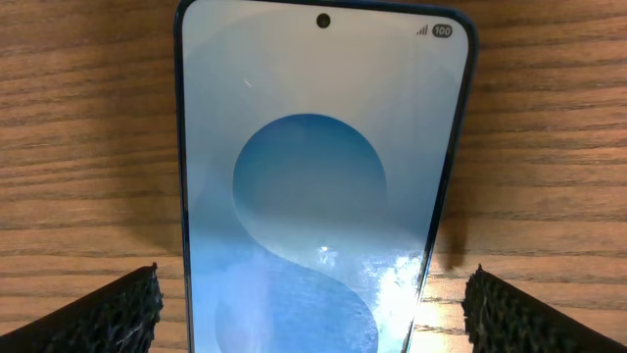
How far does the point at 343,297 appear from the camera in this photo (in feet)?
0.331

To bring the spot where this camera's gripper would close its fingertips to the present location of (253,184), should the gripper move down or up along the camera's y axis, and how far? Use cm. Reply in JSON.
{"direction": "up", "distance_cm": 3.1}

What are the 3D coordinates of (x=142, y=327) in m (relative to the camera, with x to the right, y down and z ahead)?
(-0.049, 0.043, 0.090)

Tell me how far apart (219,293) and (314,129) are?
62 mm

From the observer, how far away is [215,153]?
0.088m

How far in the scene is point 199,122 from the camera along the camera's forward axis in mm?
86

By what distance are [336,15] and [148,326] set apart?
0.329ft

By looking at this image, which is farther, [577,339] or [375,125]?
[375,125]

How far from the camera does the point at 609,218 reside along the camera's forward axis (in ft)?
0.314

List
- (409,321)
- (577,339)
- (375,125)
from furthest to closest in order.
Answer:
(409,321) → (375,125) → (577,339)

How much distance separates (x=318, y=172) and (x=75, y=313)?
0.063m

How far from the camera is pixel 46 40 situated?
0.090 metres

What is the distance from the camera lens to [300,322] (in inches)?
4.12

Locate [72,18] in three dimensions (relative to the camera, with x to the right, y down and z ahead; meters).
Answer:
(-0.068, -0.044, 0.087)

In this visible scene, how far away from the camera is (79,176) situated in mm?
102

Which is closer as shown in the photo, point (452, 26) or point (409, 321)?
point (452, 26)

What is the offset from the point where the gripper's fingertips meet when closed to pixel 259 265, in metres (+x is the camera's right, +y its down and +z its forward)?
(-0.017, -0.006, 0.003)

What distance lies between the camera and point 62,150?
100 millimetres

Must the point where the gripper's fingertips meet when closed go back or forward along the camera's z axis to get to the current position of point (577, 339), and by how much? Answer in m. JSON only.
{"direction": "back", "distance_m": 0.035}

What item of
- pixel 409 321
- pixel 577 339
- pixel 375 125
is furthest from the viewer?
pixel 409 321

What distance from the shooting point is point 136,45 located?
3.49 inches

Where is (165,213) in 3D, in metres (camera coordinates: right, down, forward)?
(-0.050, 0.012, 0.104)

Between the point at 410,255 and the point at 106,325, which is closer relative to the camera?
the point at 106,325

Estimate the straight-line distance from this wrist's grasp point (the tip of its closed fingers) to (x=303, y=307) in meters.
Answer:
0.012

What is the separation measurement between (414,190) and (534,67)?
0.150 ft

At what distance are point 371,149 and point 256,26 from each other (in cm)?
4.2
